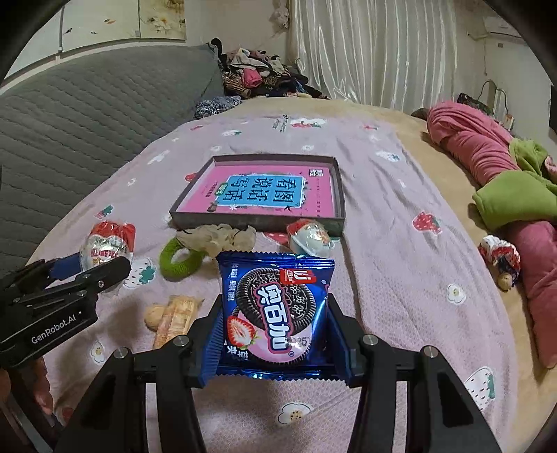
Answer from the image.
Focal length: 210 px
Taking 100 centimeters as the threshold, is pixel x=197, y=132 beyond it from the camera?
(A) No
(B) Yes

A

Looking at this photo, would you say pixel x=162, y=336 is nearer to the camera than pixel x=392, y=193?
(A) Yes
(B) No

A

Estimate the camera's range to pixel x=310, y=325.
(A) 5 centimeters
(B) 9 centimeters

B

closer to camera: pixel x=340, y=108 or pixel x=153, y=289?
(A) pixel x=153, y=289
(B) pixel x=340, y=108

A

